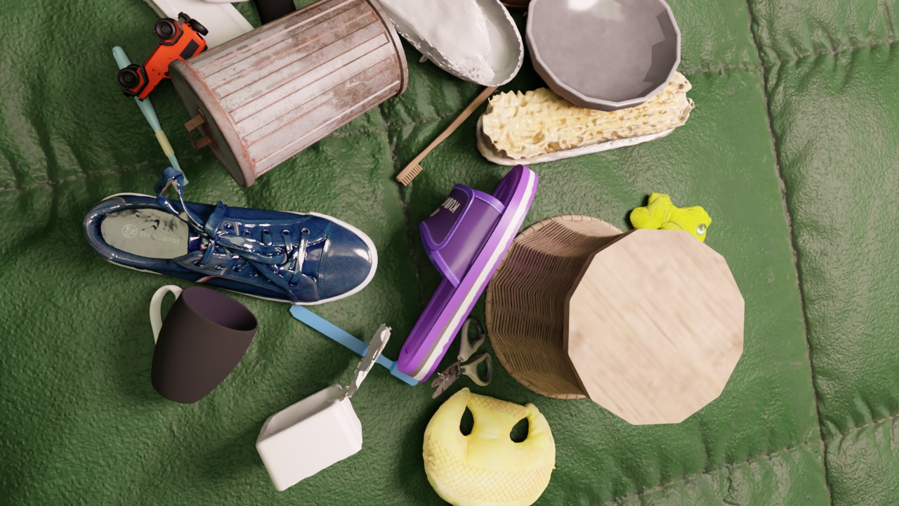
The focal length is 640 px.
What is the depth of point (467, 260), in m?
0.666
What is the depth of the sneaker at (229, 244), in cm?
64.6
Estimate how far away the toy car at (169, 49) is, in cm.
63.7
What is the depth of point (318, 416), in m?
0.635
